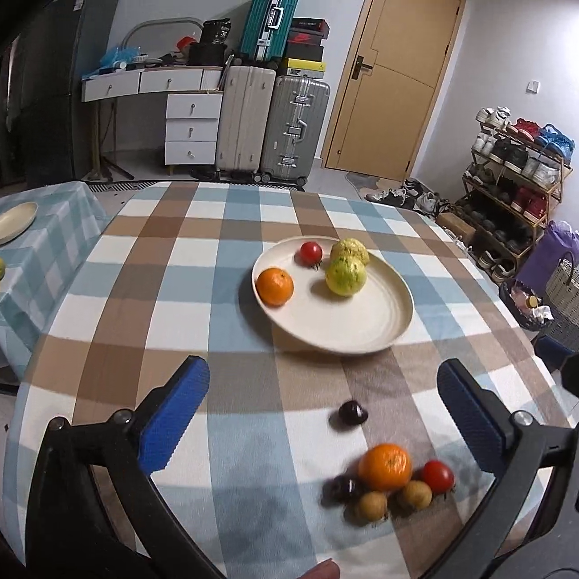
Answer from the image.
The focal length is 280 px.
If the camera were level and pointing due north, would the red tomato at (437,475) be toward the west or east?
East
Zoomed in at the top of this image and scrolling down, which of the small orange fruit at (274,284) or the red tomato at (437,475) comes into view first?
The small orange fruit
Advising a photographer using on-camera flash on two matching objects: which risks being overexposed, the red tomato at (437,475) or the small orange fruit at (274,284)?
The red tomato
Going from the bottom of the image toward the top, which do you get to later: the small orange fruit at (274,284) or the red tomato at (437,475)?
The small orange fruit
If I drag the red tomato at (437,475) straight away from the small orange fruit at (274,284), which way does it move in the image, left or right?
Right
